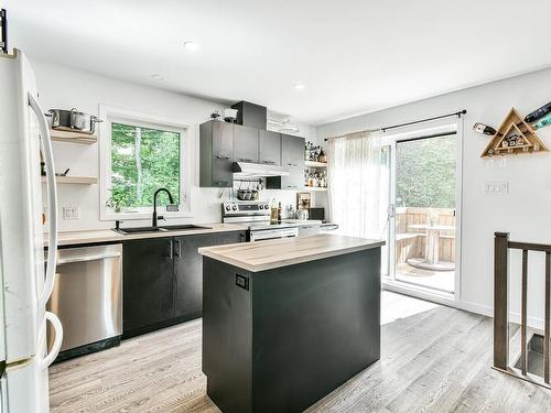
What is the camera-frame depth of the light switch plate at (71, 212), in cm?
281.4
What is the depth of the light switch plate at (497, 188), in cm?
315.1
